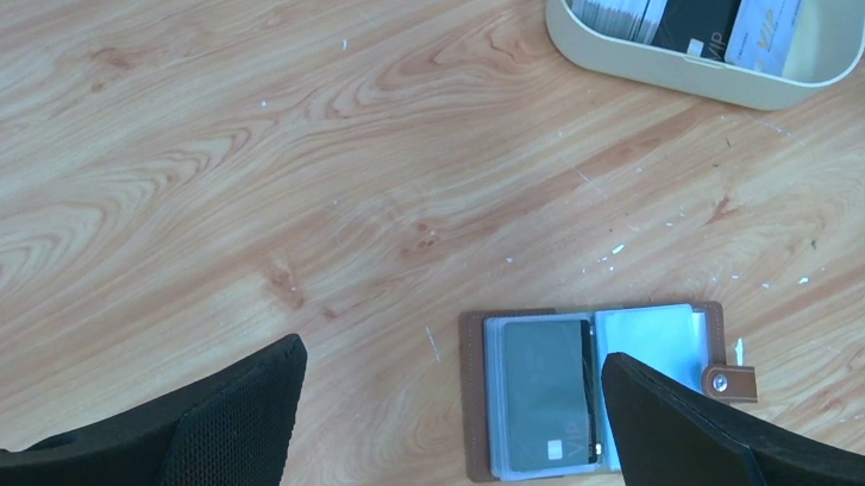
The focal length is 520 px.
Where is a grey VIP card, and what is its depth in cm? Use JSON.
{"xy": [545, 347], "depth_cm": 30.3}
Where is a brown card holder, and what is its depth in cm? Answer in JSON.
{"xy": [728, 380], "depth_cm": 29.3}
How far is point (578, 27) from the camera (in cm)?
29.4
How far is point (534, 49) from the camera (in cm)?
33.7
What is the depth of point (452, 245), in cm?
32.3
